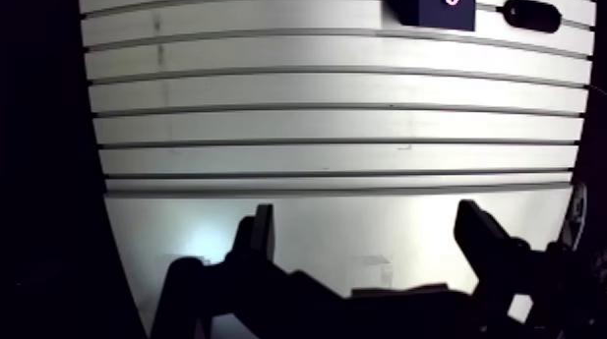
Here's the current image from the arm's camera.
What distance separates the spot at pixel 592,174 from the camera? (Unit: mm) 1617 mm
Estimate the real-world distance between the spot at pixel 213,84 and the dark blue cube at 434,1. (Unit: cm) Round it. 30 cm
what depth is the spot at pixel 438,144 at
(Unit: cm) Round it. 53 cm
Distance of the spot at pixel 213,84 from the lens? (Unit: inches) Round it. 19 in
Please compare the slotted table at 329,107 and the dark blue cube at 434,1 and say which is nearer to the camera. the dark blue cube
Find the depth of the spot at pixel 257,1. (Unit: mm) 448 mm
